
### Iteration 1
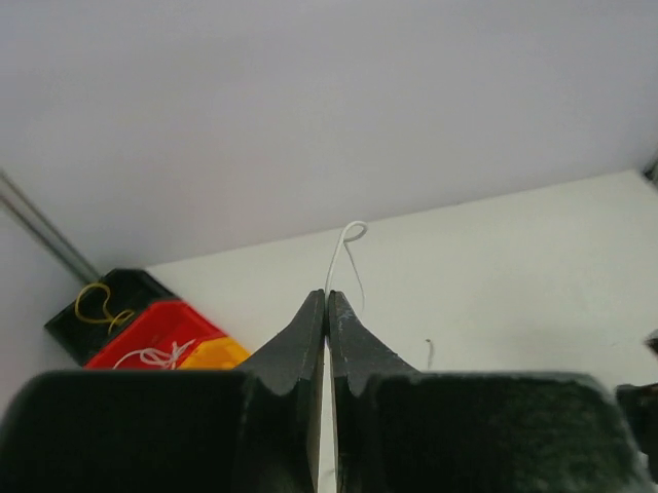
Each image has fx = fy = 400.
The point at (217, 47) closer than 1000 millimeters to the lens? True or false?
true
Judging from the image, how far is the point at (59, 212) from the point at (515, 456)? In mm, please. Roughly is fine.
794 millimeters
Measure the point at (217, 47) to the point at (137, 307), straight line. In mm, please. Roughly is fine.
480 millimeters
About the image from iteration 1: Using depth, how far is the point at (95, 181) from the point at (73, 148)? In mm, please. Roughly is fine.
63 millimeters

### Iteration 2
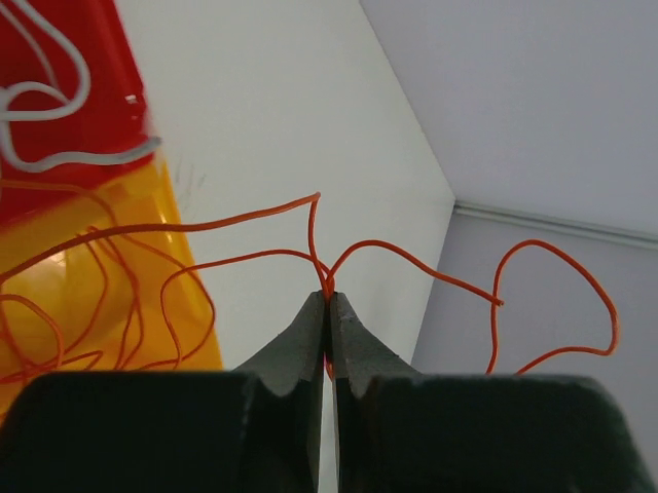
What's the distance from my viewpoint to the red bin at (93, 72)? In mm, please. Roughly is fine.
151 millimeters
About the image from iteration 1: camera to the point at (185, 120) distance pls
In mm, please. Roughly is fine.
586 millimeters

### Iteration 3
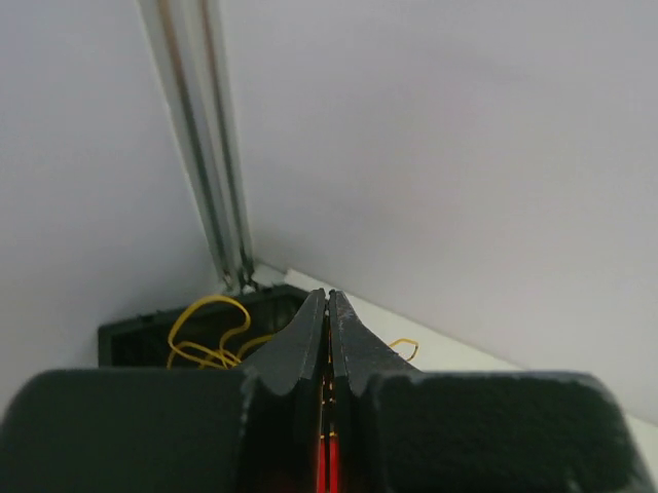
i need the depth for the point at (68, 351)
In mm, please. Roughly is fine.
269 millimeters
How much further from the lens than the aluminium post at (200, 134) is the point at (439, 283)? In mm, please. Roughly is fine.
47 millimeters
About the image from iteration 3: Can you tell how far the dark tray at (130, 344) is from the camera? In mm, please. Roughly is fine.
298 millimeters
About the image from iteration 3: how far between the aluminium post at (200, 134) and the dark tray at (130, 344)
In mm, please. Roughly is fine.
163 millimeters
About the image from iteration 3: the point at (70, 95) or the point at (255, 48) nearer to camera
the point at (70, 95)
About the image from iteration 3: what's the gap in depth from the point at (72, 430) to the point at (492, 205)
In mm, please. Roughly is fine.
220 millimeters
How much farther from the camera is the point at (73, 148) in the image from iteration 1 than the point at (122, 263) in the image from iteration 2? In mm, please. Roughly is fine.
374 millimeters
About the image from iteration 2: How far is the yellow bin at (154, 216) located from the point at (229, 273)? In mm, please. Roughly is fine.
130 millimeters
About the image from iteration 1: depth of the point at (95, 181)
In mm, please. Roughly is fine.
634 millimeters
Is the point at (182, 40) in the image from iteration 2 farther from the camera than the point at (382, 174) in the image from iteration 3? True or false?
false
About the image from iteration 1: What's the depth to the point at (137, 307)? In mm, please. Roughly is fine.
743 millimeters
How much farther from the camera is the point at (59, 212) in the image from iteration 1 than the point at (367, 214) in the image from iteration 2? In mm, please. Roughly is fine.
134 millimeters
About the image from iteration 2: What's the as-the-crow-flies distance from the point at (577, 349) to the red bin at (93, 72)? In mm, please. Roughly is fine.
1024 millimeters
